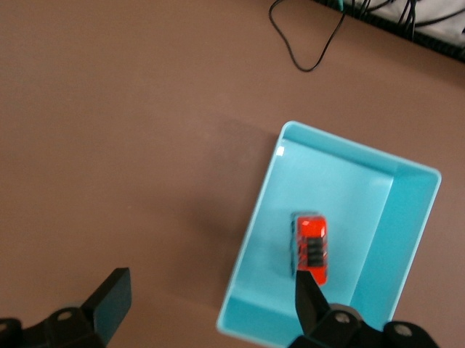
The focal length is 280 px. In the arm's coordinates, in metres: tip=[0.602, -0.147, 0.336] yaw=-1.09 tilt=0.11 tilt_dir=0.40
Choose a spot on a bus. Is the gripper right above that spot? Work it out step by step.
Bus: pixel (312, 248)
Going straight down, the gripper lands at: (224, 208)
Gap right in the image ≈ 0.138 m
Gap up in the image ≈ -0.060 m
Image right, in the arm's axes = (cos(yaw), sin(yaw)) = (cos(-1.09), sin(-1.09)) = (0.462, -0.887)
Image up, in the arm's axes = (-sin(yaw), cos(yaw)) = (0.887, 0.462)
Move = gap right · image right + gap up · image up = 0.138 · (0.462, -0.887) + (-0.060) · (0.887, 0.462) = (0.011, -0.150) m
Goal = tip + move = (0.602, -0.147) + (0.011, -0.150) = (0.613, -0.297) m
Length of the move = √(0.011² + (-0.150)²) = 0.150 m
Lined up (within 0.02 m)? 0.150 ≥ 0.02, so no
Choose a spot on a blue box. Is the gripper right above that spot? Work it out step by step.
Blue box: pixel (413, 217)
Going straight down, the gripper lands at: (224, 208)
Gap right in the image ≈ 0.289 m
Gap up in the image ≈ -0.010 m
Image right, in the arm's axes = (cos(yaw), sin(yaw)) = (cos(-1.09), sin(-1.09)) = (0.462, -0.887)
Image up, in the arm's axes = (-sin(yaw), cos(yaw)) = (0.887, 0.462)
Move = gap right · image right + gap up · image up = 0.289 · (0.462, -0.887) + (-0.010) · (0.887, 0.462) = (0.125, -0.261) m
Goal = tip + move = (0.602, -0.147) + (0.125, -0.261) = (0.727, -0.408) m
Length of the move = √(0.125² + (-0.261)²) = 0.289 m
Lined up (within 0.02 m)? 0.289 ≥ 0.02, so no
